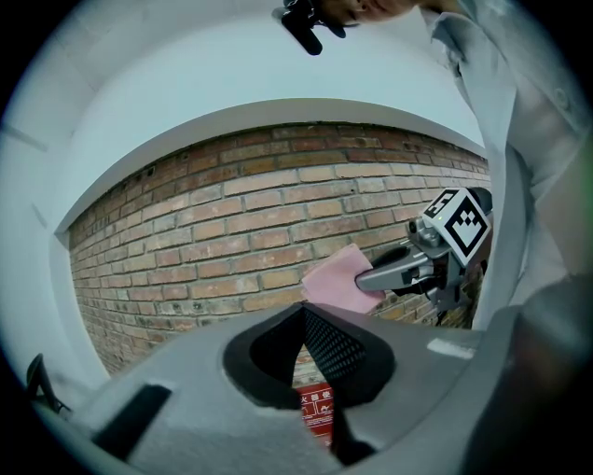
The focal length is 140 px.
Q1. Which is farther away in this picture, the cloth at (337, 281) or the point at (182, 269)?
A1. the point at (182, 269)

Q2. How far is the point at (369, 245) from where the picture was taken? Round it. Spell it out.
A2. forty-two centimetres

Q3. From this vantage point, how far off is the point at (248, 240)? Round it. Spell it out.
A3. forty centimetres

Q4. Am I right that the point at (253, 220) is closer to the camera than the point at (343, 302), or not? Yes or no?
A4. no

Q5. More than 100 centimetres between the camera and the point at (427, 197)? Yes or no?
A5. no

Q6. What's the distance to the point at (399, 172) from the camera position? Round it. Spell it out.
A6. forty-five centimetres

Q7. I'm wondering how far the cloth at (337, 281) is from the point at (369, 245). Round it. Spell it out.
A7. twenty-nine centimetres

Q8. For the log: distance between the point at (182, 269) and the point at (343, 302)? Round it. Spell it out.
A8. forty-eight centimetres

